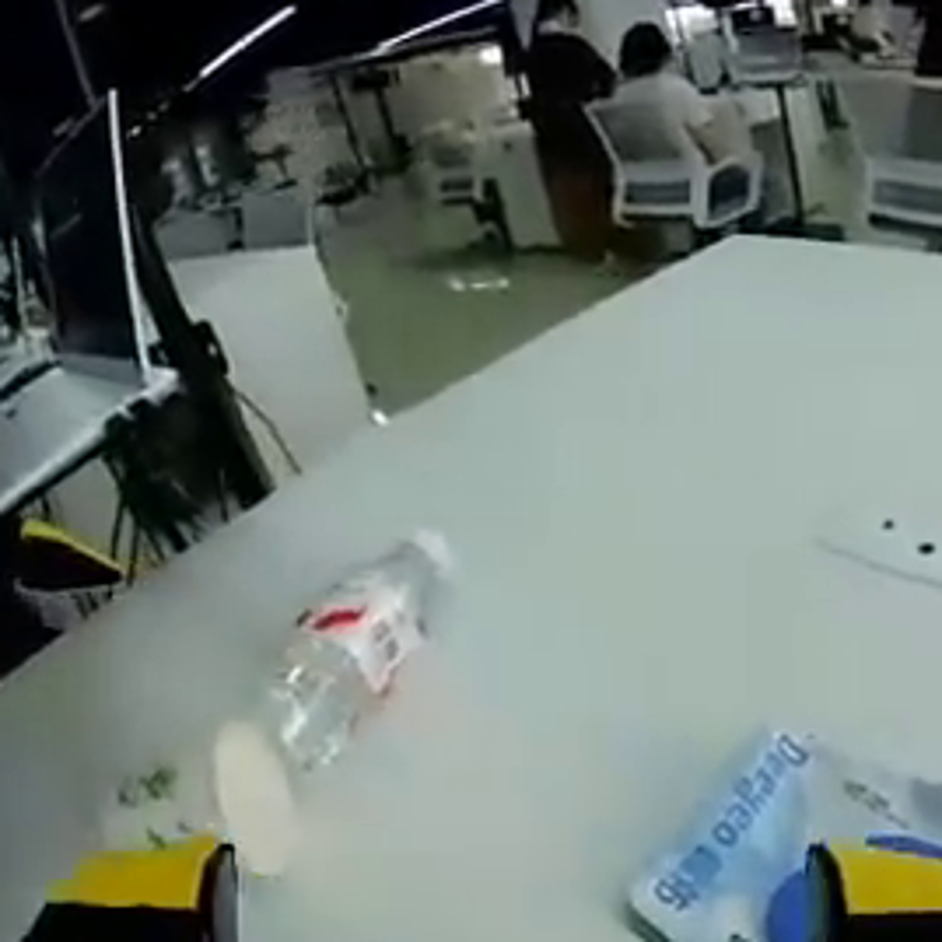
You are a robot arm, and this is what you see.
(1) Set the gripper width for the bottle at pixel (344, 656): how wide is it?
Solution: 57mm
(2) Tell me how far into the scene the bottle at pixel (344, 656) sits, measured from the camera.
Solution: 372mm
